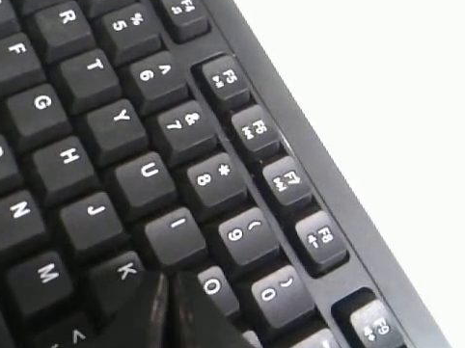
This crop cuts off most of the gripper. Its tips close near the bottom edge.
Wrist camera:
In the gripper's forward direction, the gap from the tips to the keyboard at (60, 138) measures 3.8 cm.
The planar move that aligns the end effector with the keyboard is 3.2 cm left and 4.1 cm up.
